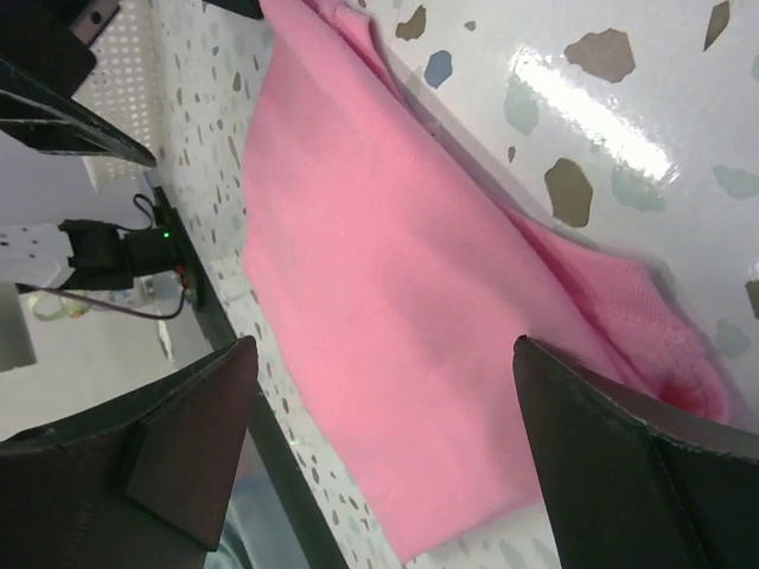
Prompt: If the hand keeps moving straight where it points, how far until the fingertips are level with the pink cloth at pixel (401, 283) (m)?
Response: 0.046

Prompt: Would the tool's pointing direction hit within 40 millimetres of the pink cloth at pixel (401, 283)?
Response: yes

